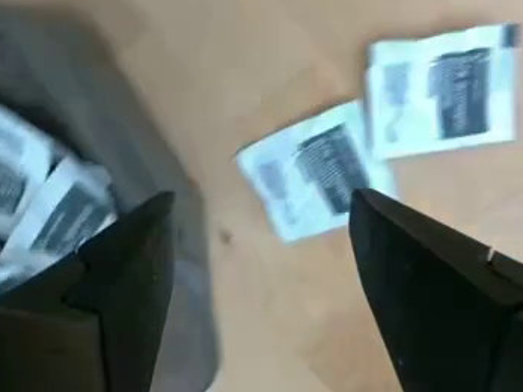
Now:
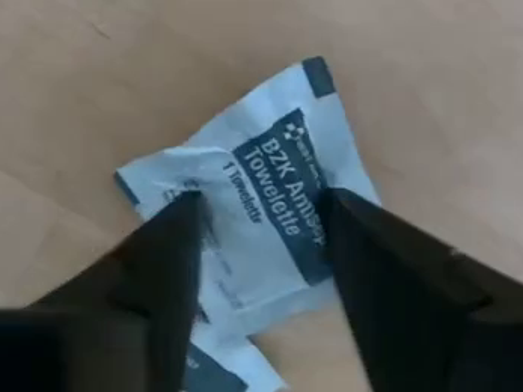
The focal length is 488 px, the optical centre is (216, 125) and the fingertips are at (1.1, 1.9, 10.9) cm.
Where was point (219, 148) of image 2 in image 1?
[432, 52]
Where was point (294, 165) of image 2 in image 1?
[467, 74]
